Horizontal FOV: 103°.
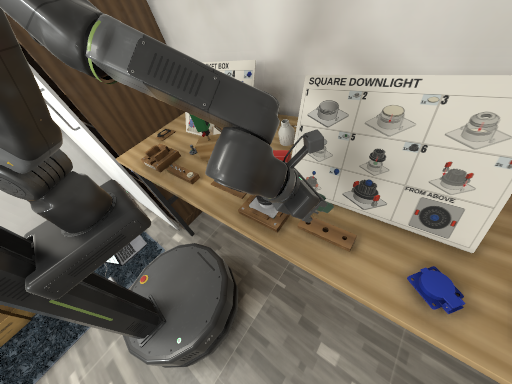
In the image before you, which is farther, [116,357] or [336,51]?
[116,357]

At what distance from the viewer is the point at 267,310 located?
43.18 inches

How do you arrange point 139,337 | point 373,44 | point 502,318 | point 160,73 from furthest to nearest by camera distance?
1. point 139,337
2. point 373,44
3. point 502,318
4. point 160,73

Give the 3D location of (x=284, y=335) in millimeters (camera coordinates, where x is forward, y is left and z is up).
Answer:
(1005, -140, -707)

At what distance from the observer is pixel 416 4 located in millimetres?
489

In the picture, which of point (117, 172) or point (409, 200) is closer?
point (409, 200)

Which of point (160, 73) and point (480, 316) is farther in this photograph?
point (480, 316)

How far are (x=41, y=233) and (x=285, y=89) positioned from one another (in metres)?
0.973

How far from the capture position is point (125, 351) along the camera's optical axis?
3.673 ft

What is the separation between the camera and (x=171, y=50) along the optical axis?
0.237 metres

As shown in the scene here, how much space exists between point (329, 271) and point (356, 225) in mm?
136

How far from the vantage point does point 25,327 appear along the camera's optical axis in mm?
1333

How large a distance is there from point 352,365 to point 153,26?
1840mm

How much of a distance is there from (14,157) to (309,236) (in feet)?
2.045

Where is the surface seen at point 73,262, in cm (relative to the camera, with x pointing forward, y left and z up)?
(52.2, 46.7, -18.0)

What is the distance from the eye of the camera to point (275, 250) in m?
0.498

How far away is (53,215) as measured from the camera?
51.2 cm

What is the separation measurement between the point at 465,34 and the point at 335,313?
111.8cm

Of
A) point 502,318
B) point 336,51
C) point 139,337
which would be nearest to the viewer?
point 502,318

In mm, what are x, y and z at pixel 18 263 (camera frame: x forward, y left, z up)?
(497, 579, -174)

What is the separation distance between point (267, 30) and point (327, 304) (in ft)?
4.098

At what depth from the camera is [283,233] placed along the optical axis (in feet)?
1.713

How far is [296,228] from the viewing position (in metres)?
0.523
